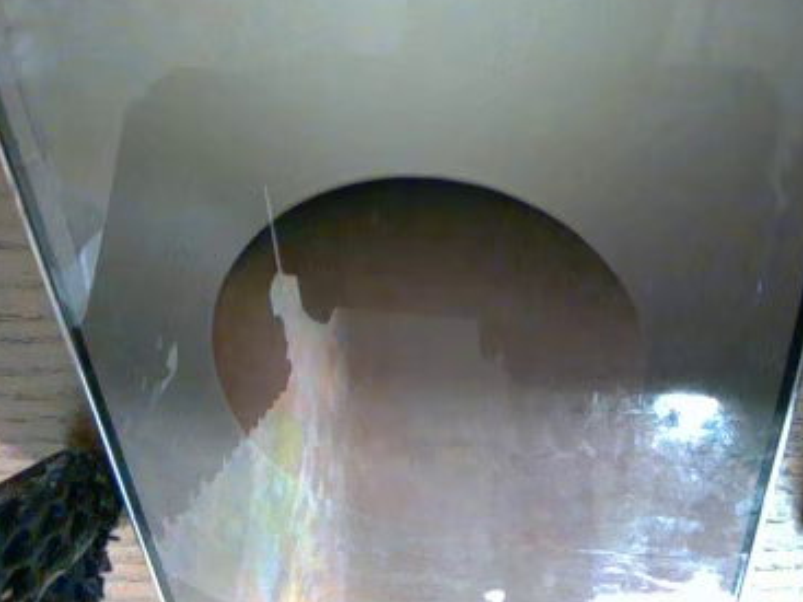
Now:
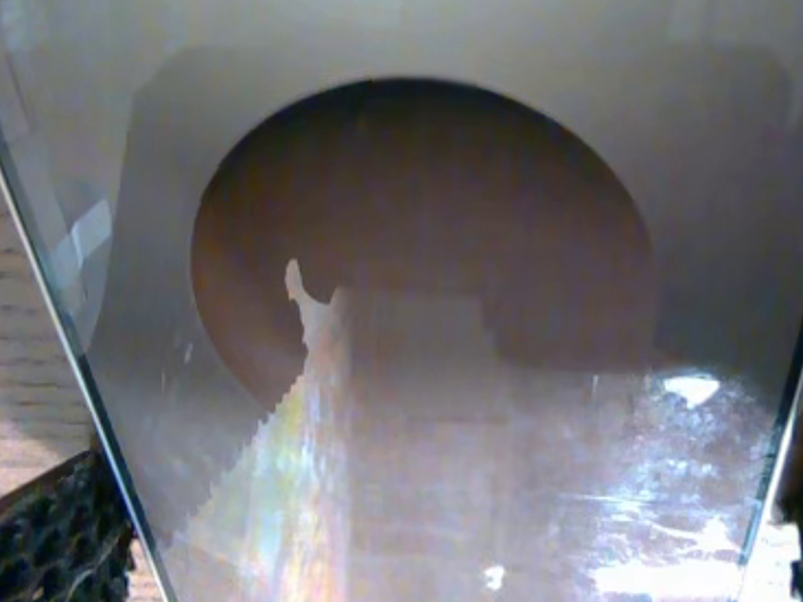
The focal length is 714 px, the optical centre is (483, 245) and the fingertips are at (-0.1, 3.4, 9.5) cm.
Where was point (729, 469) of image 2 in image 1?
[716, 522]
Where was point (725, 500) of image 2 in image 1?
[716, 554]
